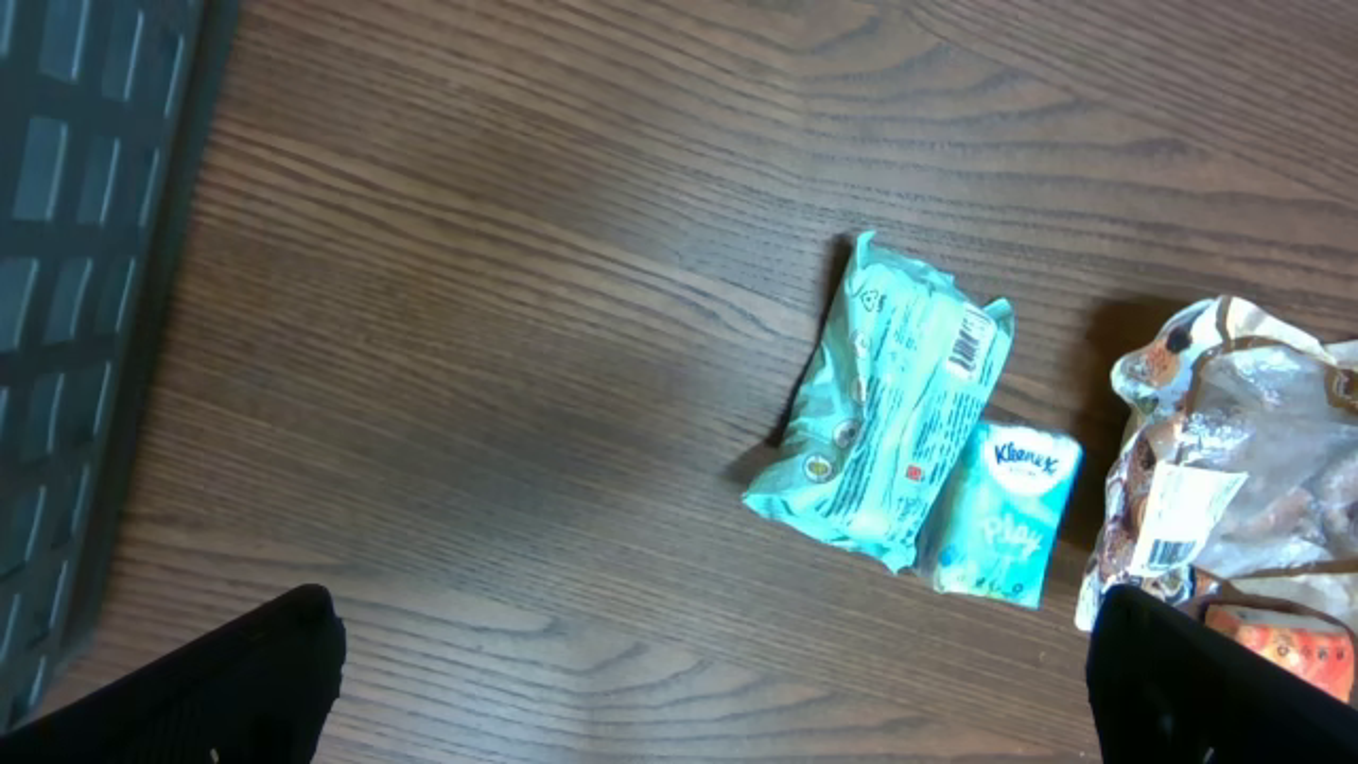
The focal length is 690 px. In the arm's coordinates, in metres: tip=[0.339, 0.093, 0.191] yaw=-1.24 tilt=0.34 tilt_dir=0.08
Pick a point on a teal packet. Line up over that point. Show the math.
Teal packet: at (913, 351)
Going straight down, the gripper lands at: (638, 405)
Error right in the image: about 0.108 m
Error up in the image: about 0.026 m
Image right, in the arm's axes = (cos(yaw), sin(yaw)) = (cos(-1.24), sin(-1.24)) = (0.325, -0.946)
Image up, in the arm's axes = (-sin(yaw), cos(yaw)) = (0.946, 0.325)
Move = error right * image right + error up * image up = 0.108 * (0.325, -0.946) + 0.026 * (0.946, 0.325) = (0.060, -0.094) m
New position = tip + move = (0.339, 0.093) + (0.060, -0.094) = (0.399, -0.001) m
Distance to move = sqrt(0.060^2 + (-0.094)^2) = 0.112 m
Lined up before moving (within 0.02 m)? 0.112 >= 0.02, so no
